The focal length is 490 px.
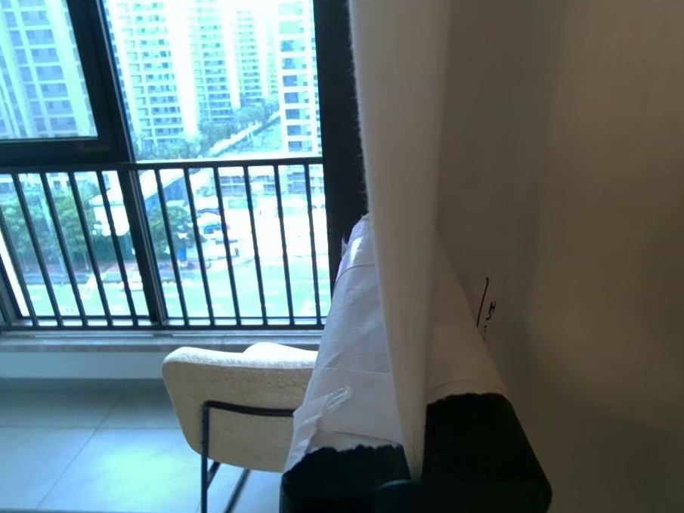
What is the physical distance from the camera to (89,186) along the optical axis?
2054mm

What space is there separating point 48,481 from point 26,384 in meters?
0.665

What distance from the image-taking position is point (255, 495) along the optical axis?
174.5 cm

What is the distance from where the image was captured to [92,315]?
2.295 meters

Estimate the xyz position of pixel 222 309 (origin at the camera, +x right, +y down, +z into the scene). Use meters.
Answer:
(-0.543, 0.243, 2.236)

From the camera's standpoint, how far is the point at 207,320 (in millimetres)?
2264

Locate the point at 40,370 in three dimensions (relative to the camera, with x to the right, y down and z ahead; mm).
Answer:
(-1410, 535, 2289)

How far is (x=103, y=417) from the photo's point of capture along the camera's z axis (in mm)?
2144

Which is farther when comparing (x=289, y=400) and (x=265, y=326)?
(x=265, y=326)

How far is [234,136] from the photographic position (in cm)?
194.9

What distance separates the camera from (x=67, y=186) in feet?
6.762

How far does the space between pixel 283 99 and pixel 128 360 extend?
1.377m

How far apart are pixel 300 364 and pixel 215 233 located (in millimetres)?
1101

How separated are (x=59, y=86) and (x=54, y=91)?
31mm

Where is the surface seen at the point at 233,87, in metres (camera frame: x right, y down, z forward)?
(-0.414, -0.645, 1.878)

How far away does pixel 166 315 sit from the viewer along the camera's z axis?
2.265 metres

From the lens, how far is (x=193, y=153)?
1989 millimetres

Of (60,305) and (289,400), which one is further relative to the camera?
(60,305)

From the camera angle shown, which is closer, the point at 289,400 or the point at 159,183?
the point at 289,400

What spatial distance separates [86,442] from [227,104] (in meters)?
1.494

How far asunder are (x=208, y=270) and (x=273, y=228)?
0.369 meters
